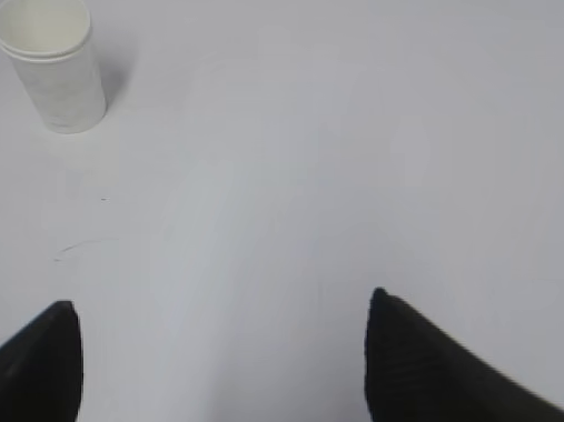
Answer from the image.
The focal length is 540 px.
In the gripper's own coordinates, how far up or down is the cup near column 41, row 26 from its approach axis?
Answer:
It's 3.5 centimetres up in the gripper's frame.
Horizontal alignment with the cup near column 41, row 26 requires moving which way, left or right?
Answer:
My answer: left.
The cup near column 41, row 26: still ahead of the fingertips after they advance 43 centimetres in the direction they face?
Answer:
No
